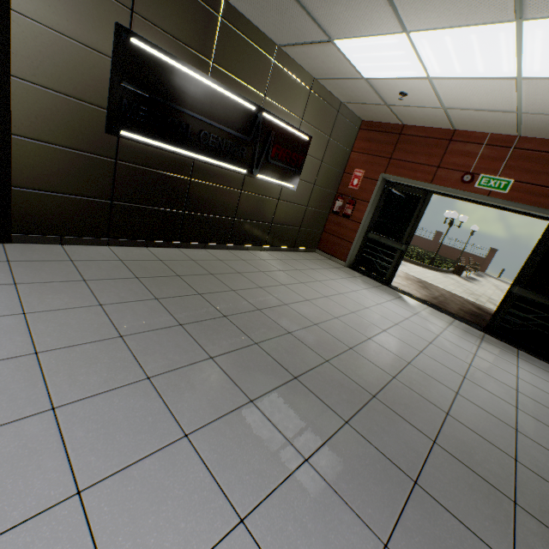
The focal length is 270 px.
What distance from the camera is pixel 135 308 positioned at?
2.52m

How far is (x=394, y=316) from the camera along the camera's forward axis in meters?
4.41

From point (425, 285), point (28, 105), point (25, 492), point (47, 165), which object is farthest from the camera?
point (425, 285)

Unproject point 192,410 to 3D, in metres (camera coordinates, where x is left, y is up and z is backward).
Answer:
(0.51, -0.84, -1.69)

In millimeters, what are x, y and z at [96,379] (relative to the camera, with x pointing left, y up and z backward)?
(1100, -649, -1696)

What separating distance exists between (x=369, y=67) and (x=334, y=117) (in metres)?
1.80

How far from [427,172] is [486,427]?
478cm

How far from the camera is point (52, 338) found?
1.90m

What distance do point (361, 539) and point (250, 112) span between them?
4.84m

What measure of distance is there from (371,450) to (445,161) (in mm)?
5554

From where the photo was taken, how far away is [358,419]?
205cm

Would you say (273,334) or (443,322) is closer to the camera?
(273,334)

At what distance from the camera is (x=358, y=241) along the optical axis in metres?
6.67

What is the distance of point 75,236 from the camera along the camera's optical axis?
3.37 m

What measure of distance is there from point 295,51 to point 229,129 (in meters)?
1.57

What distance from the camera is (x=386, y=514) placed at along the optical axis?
4.76ft

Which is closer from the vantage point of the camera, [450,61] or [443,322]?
[450,61]

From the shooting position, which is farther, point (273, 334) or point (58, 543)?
point (273, 334)

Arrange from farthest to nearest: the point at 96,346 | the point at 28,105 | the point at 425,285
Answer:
the point at 425,285 → the point at 28,105 → the point at 96,346

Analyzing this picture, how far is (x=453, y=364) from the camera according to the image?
134 inches

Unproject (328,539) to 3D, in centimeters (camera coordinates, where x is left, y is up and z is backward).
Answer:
(-25, -122, -127)

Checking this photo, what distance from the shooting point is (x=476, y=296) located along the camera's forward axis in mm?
11922

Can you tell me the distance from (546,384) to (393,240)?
138 inches
